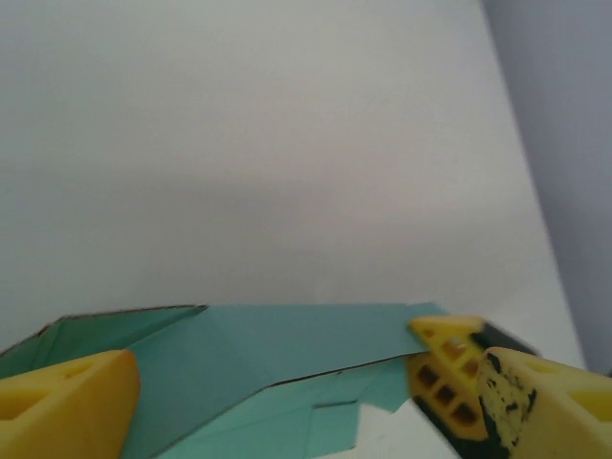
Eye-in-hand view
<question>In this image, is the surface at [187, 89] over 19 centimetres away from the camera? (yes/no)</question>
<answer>Yes</answer>
